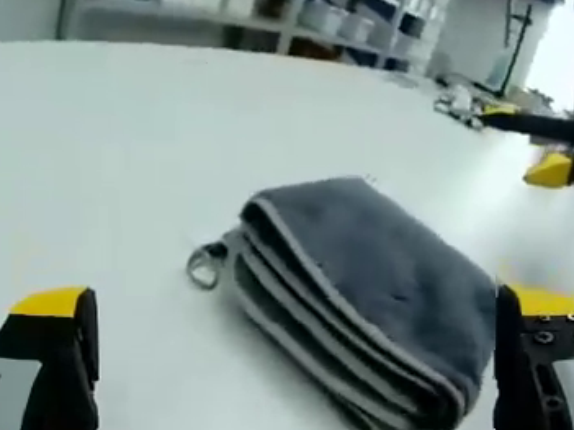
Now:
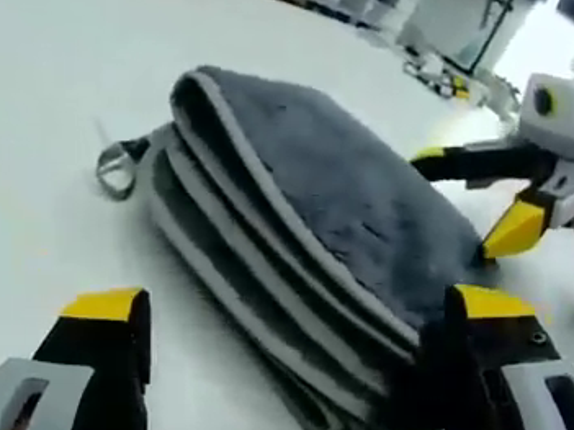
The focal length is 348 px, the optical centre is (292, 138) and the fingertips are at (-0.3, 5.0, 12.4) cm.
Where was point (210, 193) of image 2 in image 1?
[278, 285]
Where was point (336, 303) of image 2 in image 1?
[374, 354]
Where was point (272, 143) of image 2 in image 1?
[316, 238]
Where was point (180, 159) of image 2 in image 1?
[253, 260]
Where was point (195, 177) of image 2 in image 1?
[266, 273]
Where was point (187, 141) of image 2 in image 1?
[256, 247]
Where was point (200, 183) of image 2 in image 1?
[270, 278]
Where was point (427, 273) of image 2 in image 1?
[444, 322]
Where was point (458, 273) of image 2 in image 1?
[473, 316]
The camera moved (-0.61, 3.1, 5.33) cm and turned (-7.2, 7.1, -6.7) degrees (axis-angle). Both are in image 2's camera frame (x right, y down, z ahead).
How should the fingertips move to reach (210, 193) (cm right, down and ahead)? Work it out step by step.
In image 1: (278, 285)
Lens distortion: too large to triangulate
Depth ≈ 13.4 cm
Right of the camera = (x − centre x) × depth / focal length = (210 − 292) × 13.4 / 348 = -3.2 cm
Down from the camera = (y − centre y) × depth / focal length = (193 − 138) × 13.4 / 348 = 2.1 cm
From the fingertips = (right, down, depth) − fingertips = (-3.2, 2.1, 13.4) − (-0.3, 5.0, 12.4) = (-2.9, -2.9, 1.0) cm
Between the fingers? no
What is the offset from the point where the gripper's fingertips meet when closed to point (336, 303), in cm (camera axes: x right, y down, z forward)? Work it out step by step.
In image 1: (374, 354)
Lens distortion: too large to triangulate
Depth ≈ 10.7 cm
Right of the camera ≈ 1.5 cm
Down from the camera ≈ 5.6 cm
From the fingertips = (right, down, depth) − fingertips = (1.5, 5.6, 10.7) − (-0.3, 5.0, 12.4) = (1.8, 0.6, -1.7) cm
Between the fingers? yes
